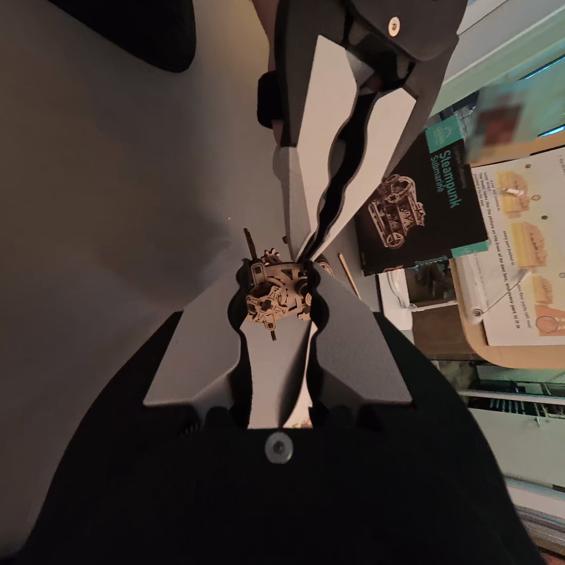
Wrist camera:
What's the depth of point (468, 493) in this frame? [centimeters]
4.7

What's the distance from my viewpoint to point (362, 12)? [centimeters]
9.4

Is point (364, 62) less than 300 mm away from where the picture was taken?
Yes.

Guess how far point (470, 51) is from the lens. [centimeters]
232.6

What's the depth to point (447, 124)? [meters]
0.337

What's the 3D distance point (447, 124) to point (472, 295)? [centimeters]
24.7

